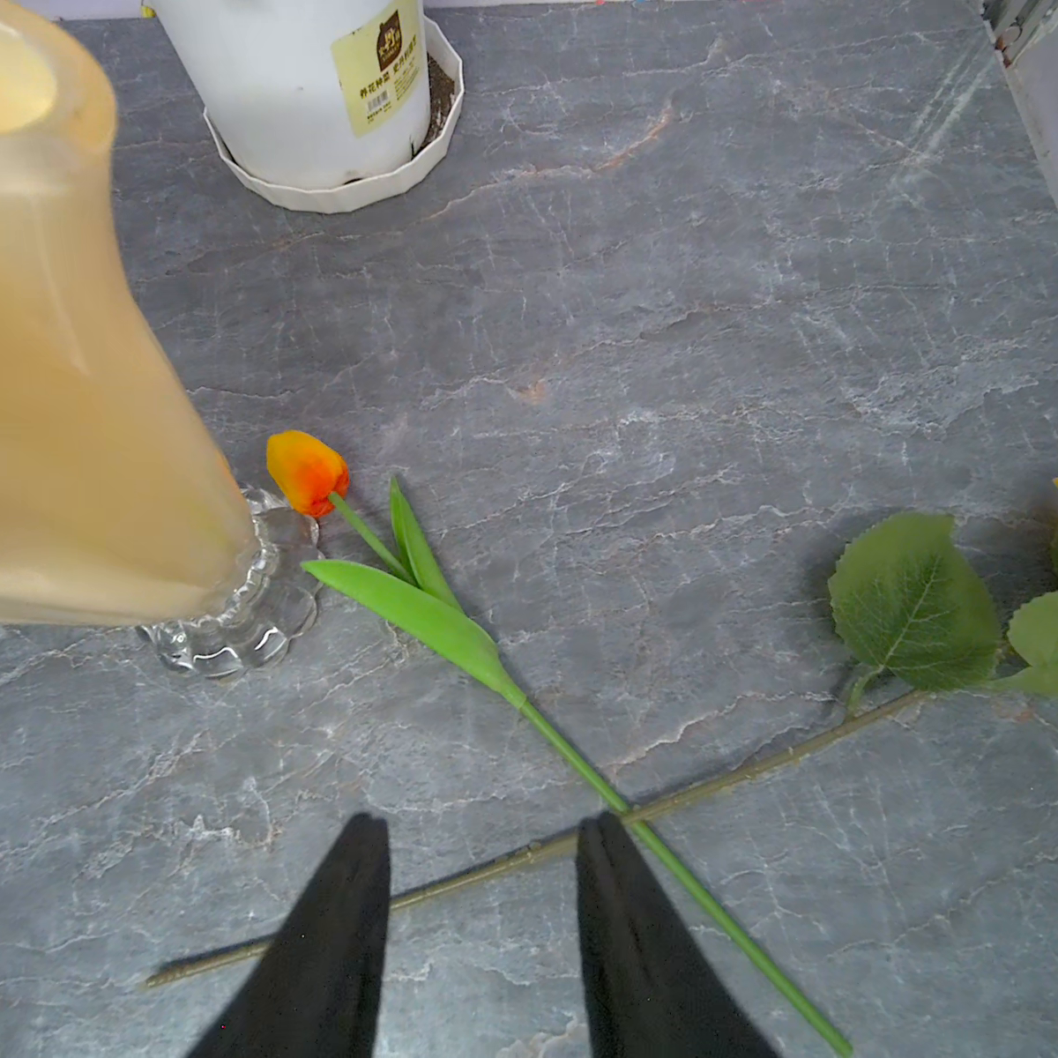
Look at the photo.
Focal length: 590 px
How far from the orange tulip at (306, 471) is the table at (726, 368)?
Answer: 226 mm
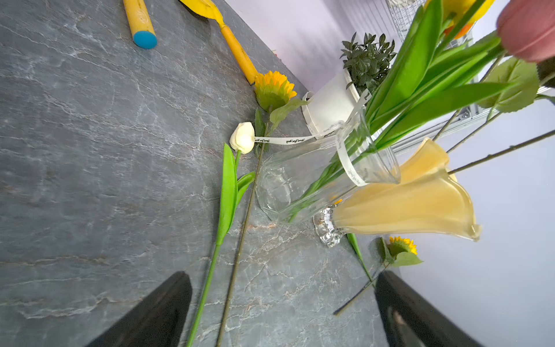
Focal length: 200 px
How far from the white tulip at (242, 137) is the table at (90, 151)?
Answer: 160 mm
